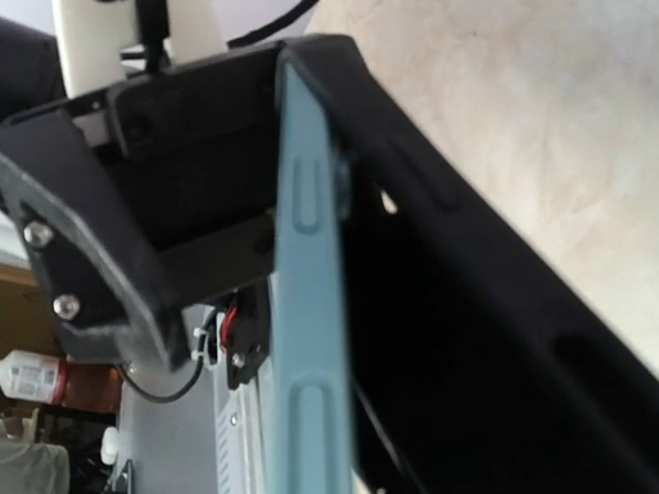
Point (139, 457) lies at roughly seventy-nine centimetres from the camera.
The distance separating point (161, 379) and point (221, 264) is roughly sixty-three centimetres.
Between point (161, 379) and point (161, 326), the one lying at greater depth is point (161, 379).
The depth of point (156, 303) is eleven centimetres.
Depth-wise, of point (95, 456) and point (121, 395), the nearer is point (121, 395).
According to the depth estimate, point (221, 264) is nineteen centimetres from the camera.
